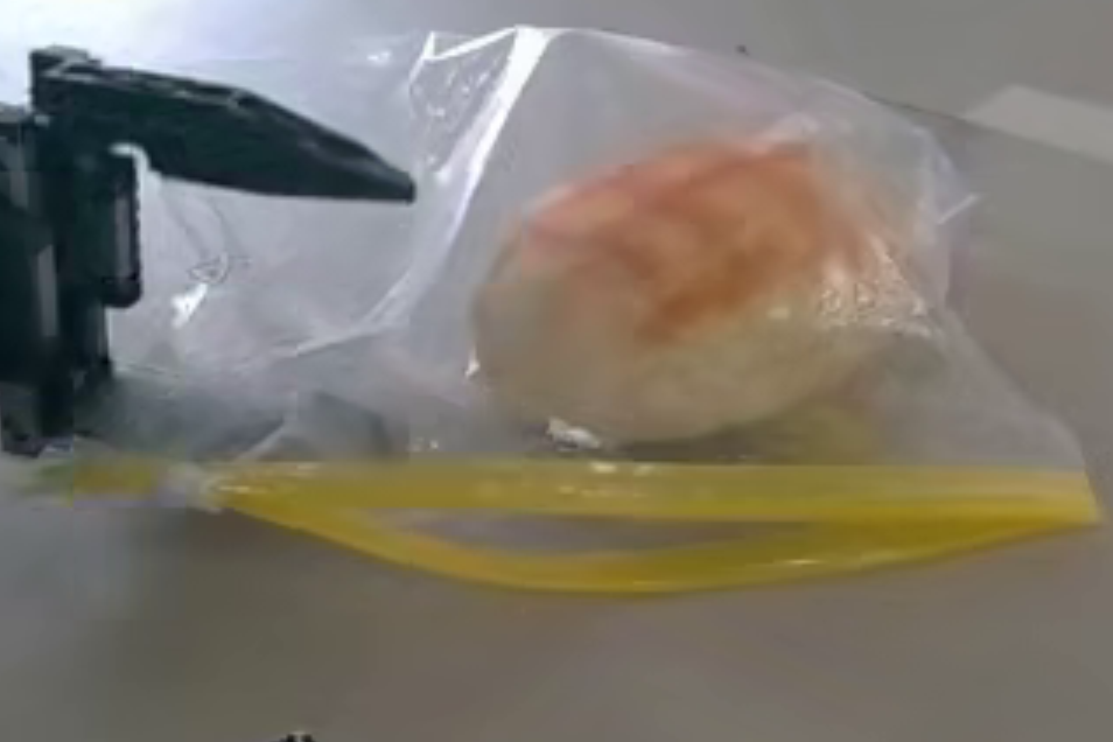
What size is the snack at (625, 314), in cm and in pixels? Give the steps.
Physical size ≈ 9.1 cm
Edges: (477, 364), (885, 228)
Size in pixels = √((885 - 477)² + (364 - 228)²) = 430 px
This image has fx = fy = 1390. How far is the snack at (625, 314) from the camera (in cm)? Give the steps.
Depth = focal length · physical size / size in pixels = 1390 · 9.1 / 430 = 29.4 cm
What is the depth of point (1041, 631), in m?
0.218
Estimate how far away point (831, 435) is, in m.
0.258
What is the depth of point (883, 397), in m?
0.263
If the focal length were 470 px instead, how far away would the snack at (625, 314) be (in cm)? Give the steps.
Depth = focal length · physical size / size in pixels = 470 · 9.1 / 430 = 9.9 cm
